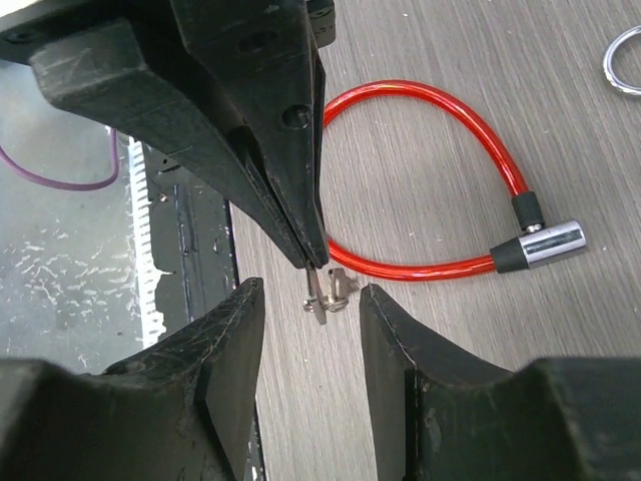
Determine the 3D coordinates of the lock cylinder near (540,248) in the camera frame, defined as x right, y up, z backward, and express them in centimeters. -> [15.2, -0.4, -29.8]
